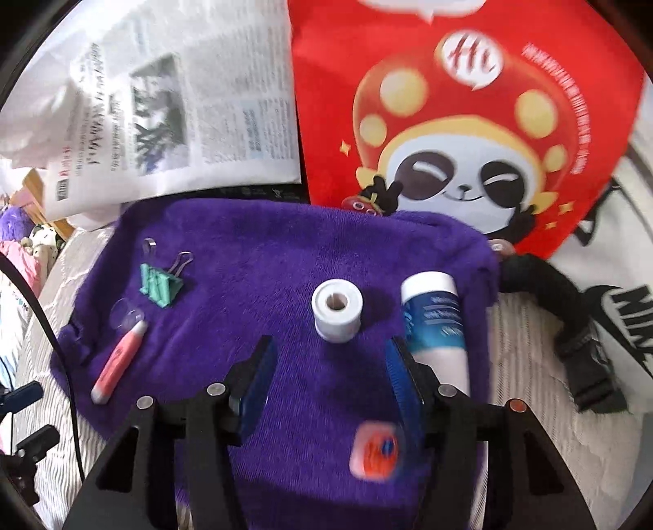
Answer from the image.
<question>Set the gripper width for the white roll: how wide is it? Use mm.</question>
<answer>27 millimeters</answer>
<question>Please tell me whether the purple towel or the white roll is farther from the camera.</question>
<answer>the purple towel</answer>
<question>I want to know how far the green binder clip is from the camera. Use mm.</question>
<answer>168 millimeters</answer>
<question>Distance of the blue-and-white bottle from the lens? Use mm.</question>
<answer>127 millimeters</answer>
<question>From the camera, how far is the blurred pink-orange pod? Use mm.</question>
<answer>104 millimeters</answer>
